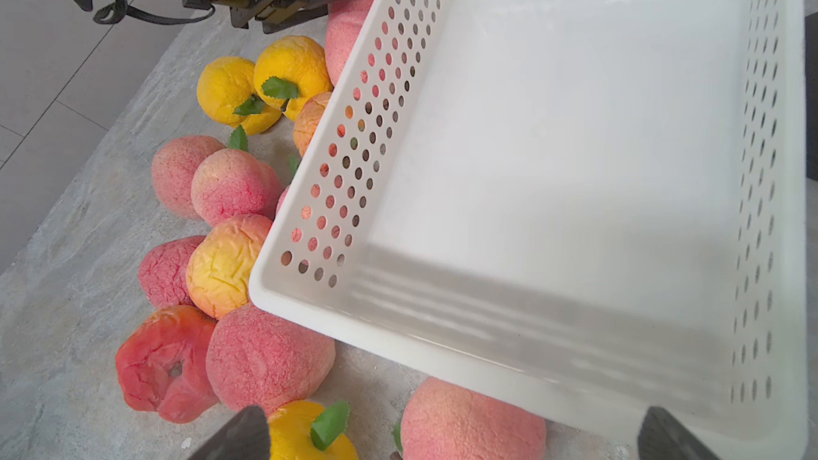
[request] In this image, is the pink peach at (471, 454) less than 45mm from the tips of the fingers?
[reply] no
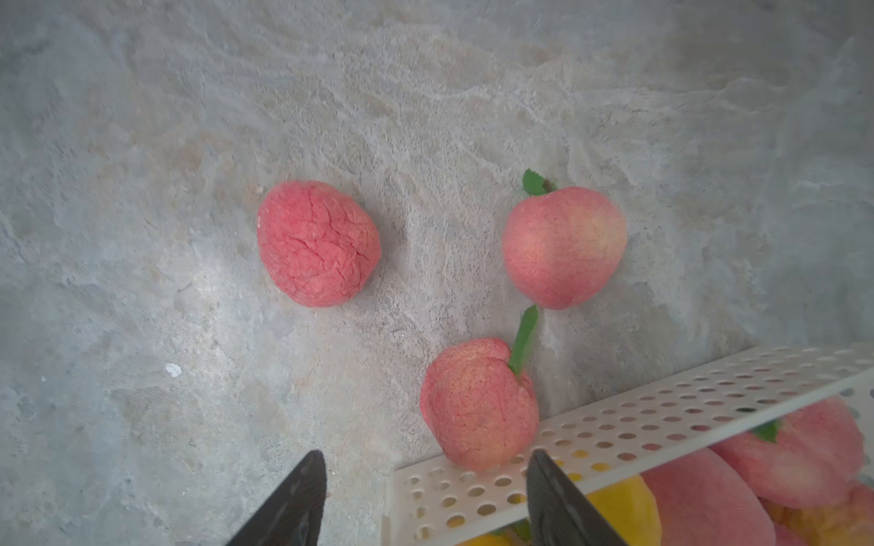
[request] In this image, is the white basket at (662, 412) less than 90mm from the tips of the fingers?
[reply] no
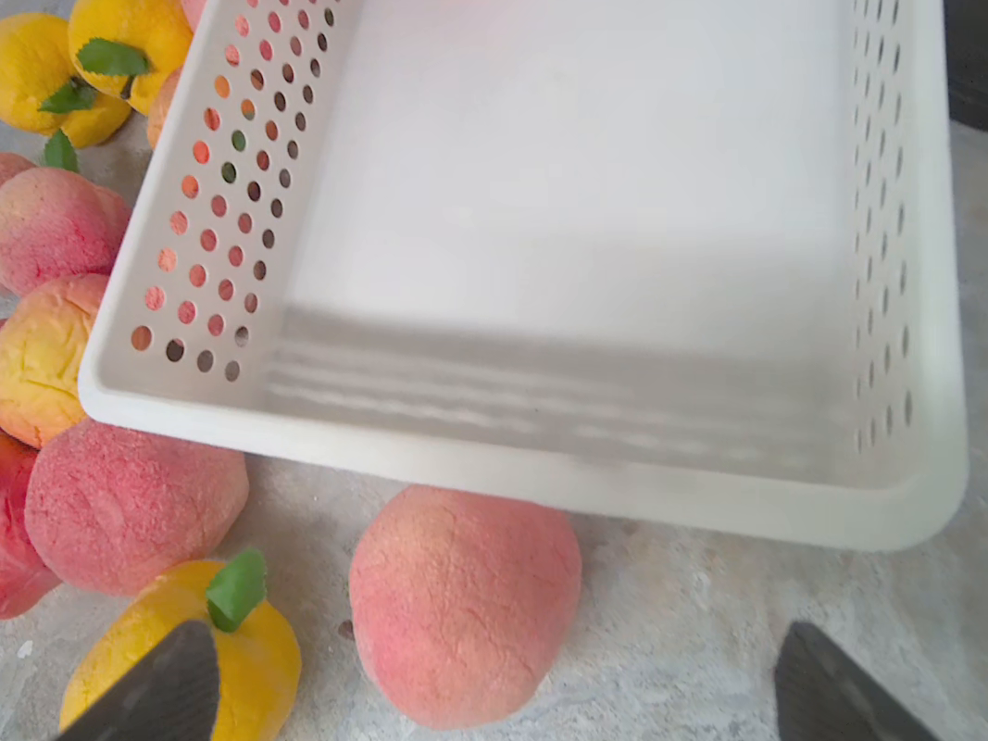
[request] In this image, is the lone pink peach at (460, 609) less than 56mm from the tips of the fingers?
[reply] no
